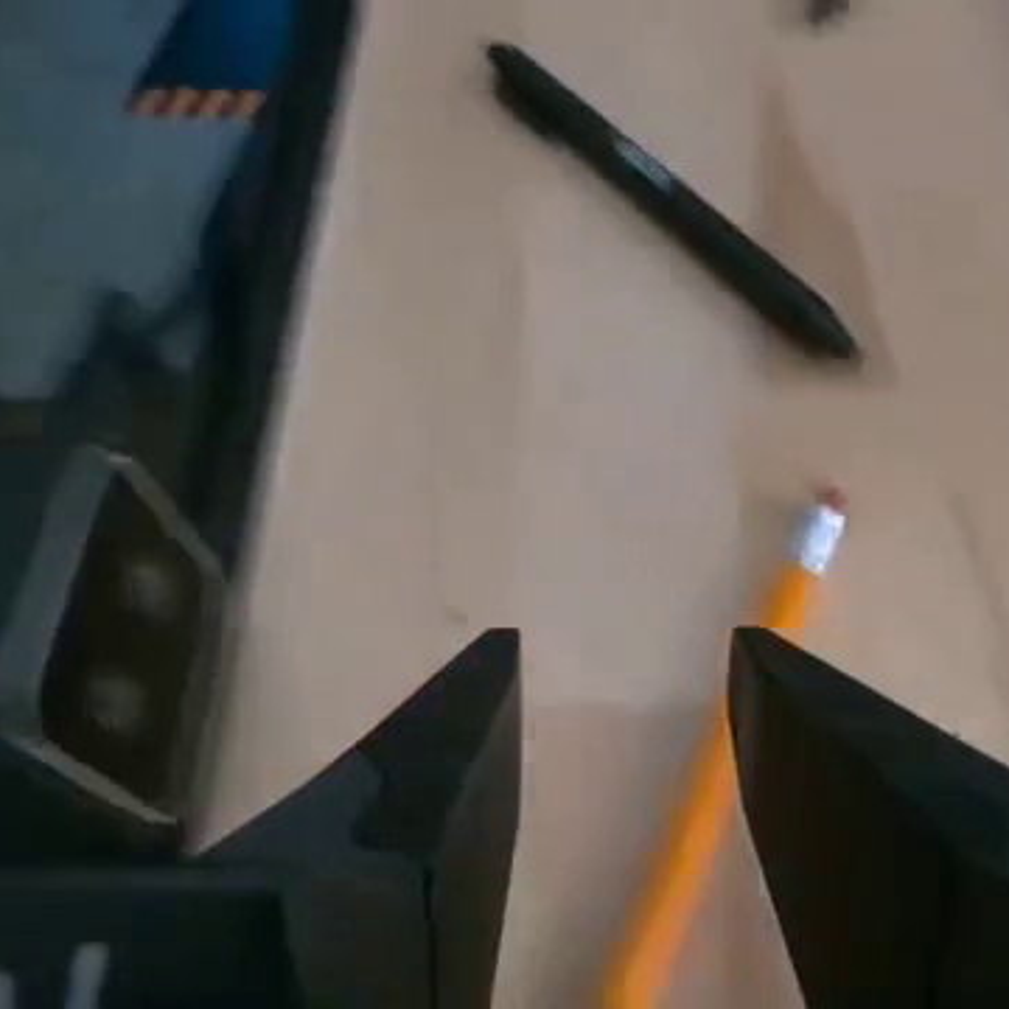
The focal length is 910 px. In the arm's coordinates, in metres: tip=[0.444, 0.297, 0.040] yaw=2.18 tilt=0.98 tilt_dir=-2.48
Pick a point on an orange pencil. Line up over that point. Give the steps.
Orange pencil: at (688, 856)
Where the gripper would land: (640, 776)
Error right in the image ≈ 0.006 m
Error up in the image ≈ -0.012 m
Image right, in the arm's axes = (cos(yaw), sin(yaw)) = (cos(2.18), sin(2.18)) = (-0.572, 0.820)
Image up, in the arm's axes = (-sin(yaw), cos(yaw)) = (-0.820, -0.572)
Move = error right × image right + error up × image up = 0.006 × (-0.572, 0.820) + (-0.012) × (-0.820, -0.572) = (0.006, 0.012) m
Target = tip + move = (0.444, 0.297) + (0.006, 0.012) = (0.450, 0.309) m
Distance to move = √(0.006² + 0.012²) = 0.013 m
Lined up before moving (within 0.02 m)? 0.013 < 0.02, so yes
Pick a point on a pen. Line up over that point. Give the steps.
Pen: at (539, 99)
Where the gripper would land: (640, 776)
Error right in the image ≈ -0.017 m
Error up in the image ≈ 0.177 m
Image right, in the arm's axes = (cos(yaw), sin(yaw)) = (cos(2.18), sin(2.18)) = (-0.572, 0.820)
Image up, in the arm's axes = (-sin(yaw), cos(yaw)) = (-0.820, -0.572)
Move = error right × image right + error up × image up = -0.017 × (-0.572, 0.820) + 0.177 × (-0.820, -0.572) = (-0.135, -0.115) m
Target = tip + move = (0.444, 0.297) + (-0.135, -0.115) = (0.309, 0.182) m
Distance to move = √((-0.135)² + (-0.115)²) = 0.177 m
Lined up before moving (within 0.02 m)? 0.177 ≥ 0.02, so no
